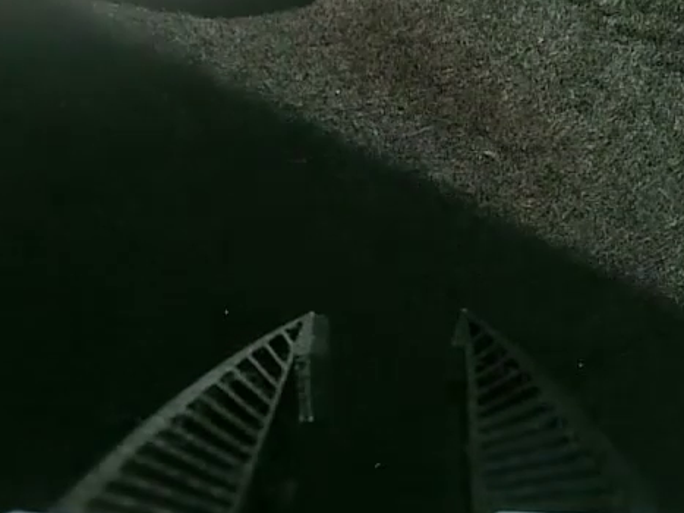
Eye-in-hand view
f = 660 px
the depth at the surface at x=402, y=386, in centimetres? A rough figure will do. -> 21 cm
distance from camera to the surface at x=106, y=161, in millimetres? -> 199 mm
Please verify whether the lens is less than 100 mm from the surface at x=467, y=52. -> No
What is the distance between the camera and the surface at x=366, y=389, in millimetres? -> 212 mm
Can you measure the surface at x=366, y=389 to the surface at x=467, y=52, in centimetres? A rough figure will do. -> 11 cm
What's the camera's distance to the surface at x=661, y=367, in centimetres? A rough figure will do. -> 21 cm
